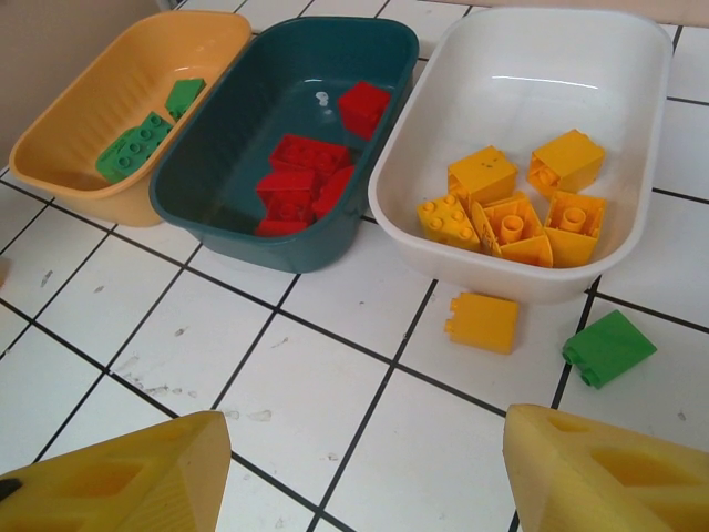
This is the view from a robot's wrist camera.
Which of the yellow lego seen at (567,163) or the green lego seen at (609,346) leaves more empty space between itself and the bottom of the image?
The yellow lego

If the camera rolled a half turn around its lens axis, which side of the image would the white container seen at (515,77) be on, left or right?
Left

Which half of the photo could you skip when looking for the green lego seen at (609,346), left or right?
Left

